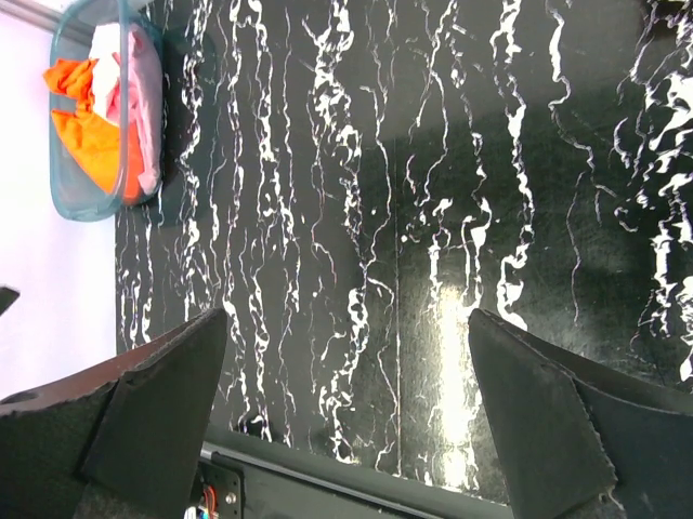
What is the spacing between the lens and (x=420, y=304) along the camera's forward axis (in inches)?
17.40

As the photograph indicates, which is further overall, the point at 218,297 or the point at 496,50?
the point at 218,297

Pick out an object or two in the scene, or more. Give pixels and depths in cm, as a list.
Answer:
- basket (55, 163): 74.7 cm

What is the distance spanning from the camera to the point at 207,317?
0.444 feet

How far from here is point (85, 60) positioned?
77.4cm

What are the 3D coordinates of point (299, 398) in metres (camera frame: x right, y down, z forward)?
(-0.065, 0.169, 0.532)

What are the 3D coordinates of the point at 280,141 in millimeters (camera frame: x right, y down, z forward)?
(-91, -161, 554)

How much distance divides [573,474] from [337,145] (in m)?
0.463

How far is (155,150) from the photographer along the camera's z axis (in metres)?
0.687

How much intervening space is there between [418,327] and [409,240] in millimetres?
91

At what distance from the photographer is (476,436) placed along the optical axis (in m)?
0.407

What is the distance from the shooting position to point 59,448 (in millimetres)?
65

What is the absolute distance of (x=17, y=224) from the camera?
70.7 cm

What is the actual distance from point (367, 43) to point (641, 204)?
0.329 m

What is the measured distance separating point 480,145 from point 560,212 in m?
0.099

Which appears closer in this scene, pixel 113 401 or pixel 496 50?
pixel 113 401

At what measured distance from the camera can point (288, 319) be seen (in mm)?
544

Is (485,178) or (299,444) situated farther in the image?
(299,444)
